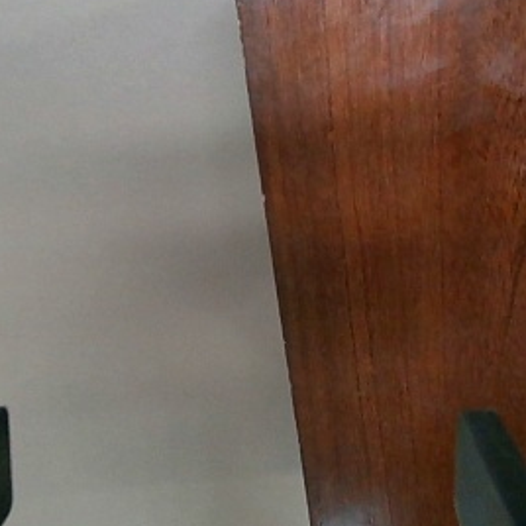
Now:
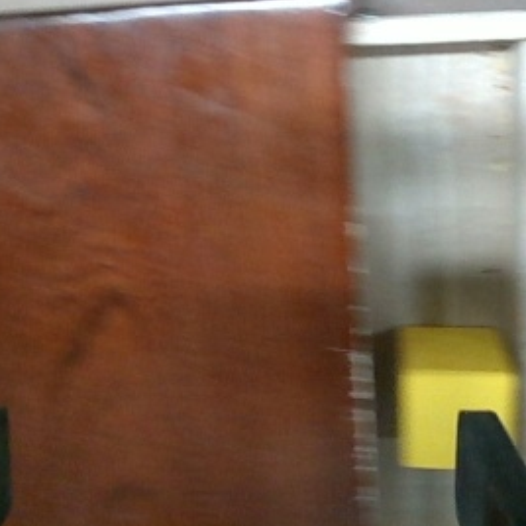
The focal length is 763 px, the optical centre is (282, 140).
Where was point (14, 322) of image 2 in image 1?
[488, 198]
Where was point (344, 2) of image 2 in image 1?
out of view
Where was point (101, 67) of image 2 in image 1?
out of view
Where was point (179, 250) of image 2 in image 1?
out of view
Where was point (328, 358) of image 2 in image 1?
out of view
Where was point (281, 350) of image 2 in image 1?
out of view
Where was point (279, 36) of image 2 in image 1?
out of view
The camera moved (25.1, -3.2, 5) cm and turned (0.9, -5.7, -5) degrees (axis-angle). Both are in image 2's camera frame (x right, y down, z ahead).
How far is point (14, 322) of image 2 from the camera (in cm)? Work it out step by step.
Match in image 1: (488, 198)
Lens distortion: small
Without the rotation = (488, 198) rotated by (-0.9, 5.7, 5) degrees = (566, 234)
Shift in x = 566 - 14 = 552 px
Pixels from centre = 566 - 282 = 284 px
Depth = (focal length * move right - pixels from centre * move ahead) / shift = (763 * 25.1 - 284 * 5) / 552 = (19151.3 - 1420) / 552 = 17731.3 / 552 = 32.1 cm
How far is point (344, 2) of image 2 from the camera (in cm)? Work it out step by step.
Match in image 1: out of view, so can't triangulate
Depth by eye: about 27.9 cm
